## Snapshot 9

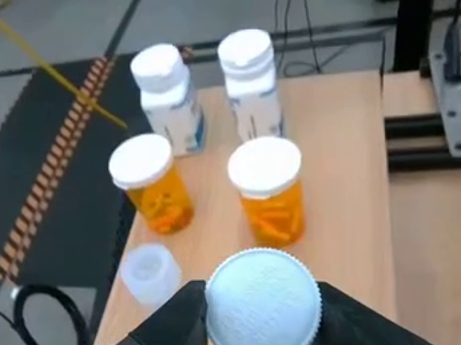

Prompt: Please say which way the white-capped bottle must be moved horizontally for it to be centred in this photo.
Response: right

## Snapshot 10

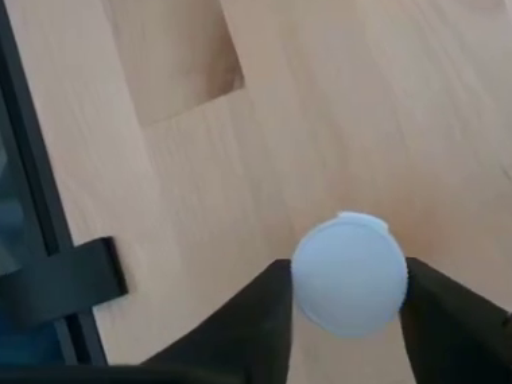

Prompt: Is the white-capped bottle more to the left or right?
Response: right

